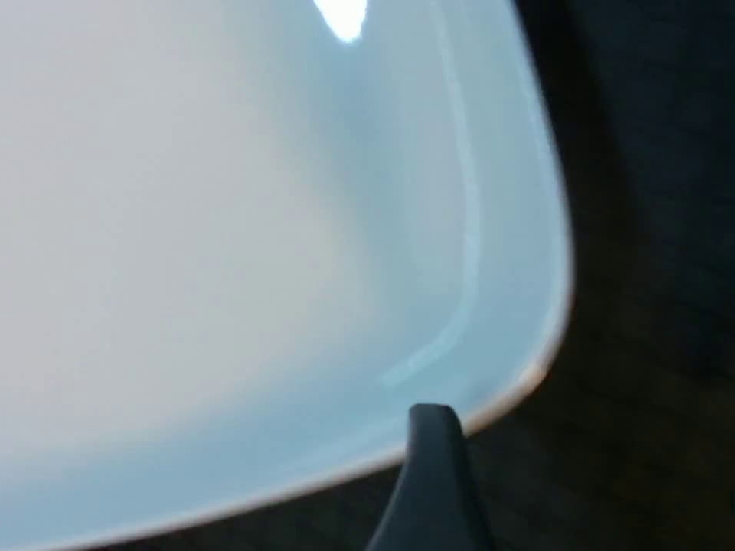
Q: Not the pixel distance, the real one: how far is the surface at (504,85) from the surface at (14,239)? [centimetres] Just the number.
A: 15.5
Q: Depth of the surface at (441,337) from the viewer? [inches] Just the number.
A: 6.9
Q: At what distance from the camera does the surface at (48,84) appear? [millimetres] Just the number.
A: 201
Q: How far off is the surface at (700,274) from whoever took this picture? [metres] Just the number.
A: 0.136
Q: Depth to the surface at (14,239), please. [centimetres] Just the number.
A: 21.3
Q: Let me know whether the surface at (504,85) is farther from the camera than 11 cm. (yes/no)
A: yes
